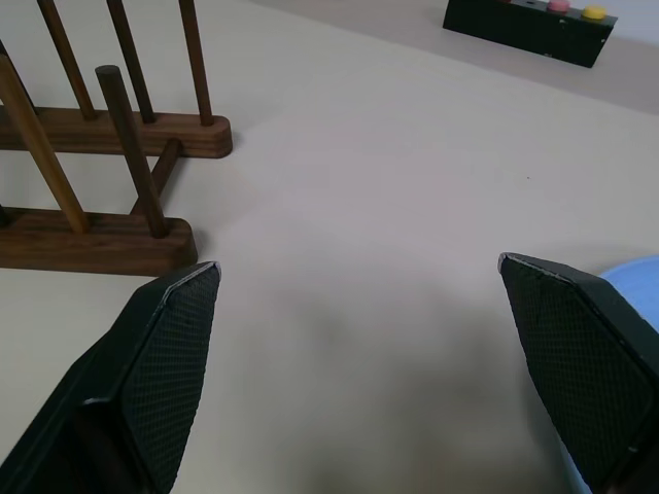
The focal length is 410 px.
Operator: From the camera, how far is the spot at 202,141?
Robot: 10.6 inches or so.
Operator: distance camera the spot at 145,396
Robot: Somewhere near 2.5 inches.
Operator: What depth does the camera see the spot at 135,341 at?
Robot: Estimated at 2.5 inches.
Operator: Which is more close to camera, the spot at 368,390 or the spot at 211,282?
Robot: Looks like the spot at 211,282.
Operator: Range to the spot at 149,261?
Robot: Looks like 7.7 inches.
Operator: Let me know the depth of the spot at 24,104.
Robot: 6.1 inches from the camera.
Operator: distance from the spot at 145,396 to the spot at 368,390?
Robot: 4.4 inches
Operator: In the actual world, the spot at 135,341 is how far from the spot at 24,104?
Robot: 5.6 inches or so.
